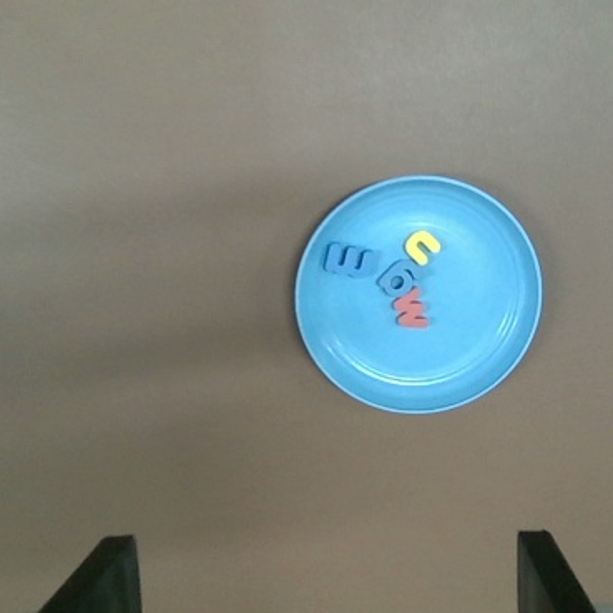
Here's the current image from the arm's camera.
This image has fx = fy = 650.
Ignoring sideways offset, the sky-blue plate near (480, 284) is ahead of the fingertips along the approach axis by thirty-eight centimetres.
In the wrist camera view, aligning the jaws with the sky-blue plate takes a move of ten centimetres to the right and four centimetres up.
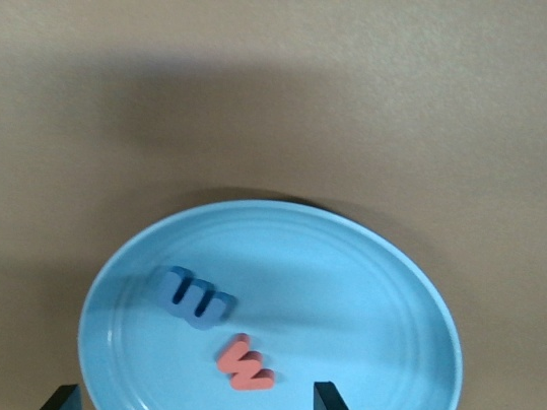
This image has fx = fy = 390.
Ignoring sideways offset, the sky blue plate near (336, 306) is ahead of the fingertips along the approach axis by four centimetres.
In the wrist camera view, aligning the jaws with the sky blue plate takes a move of seven centimetres to the right and two centimetres up.
